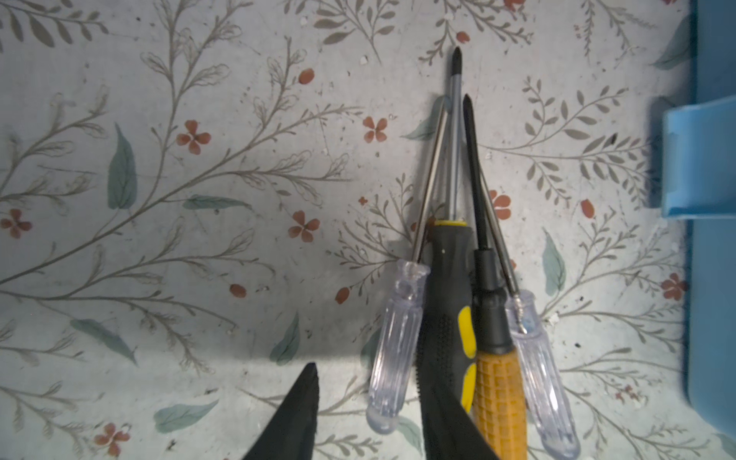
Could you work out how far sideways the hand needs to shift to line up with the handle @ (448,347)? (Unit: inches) Roughly 1.3 in to the right.
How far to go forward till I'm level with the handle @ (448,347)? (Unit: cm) That'd be 1.3 cm.
